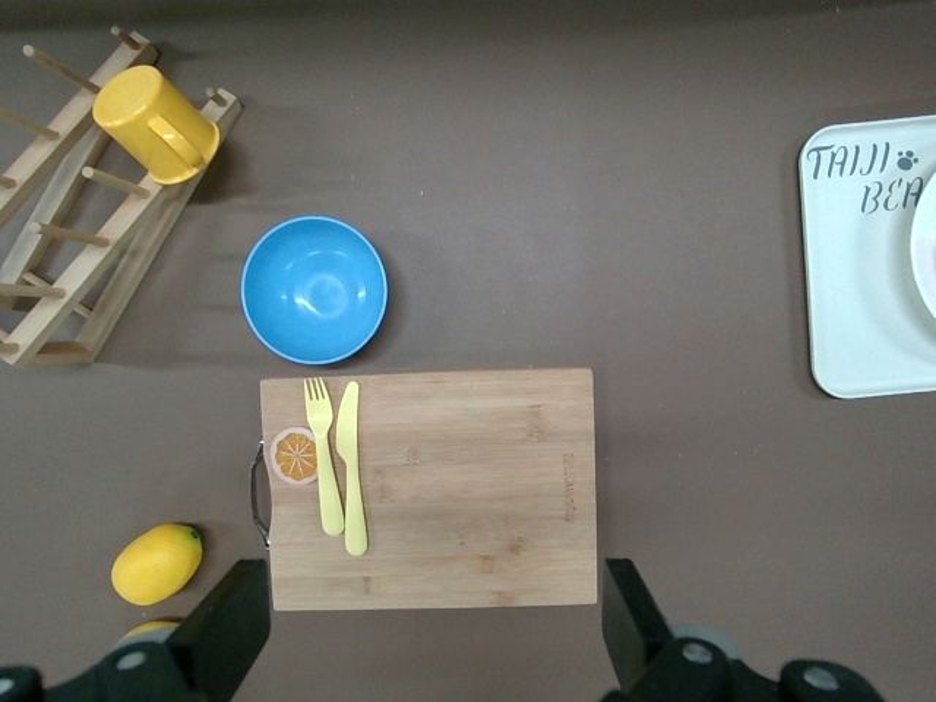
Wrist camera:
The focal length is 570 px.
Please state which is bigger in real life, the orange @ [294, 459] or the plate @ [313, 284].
the plate
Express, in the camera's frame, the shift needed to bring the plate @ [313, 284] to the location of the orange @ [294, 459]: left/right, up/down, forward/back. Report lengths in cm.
2.2 cm to the left, then 17.3 cm down, then 1.0 cm forward
